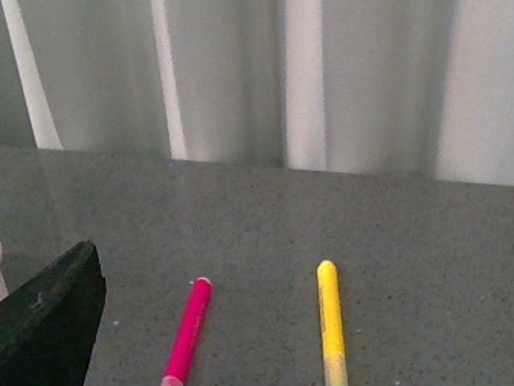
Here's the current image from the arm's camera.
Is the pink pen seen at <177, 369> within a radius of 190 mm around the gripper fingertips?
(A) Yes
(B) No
B
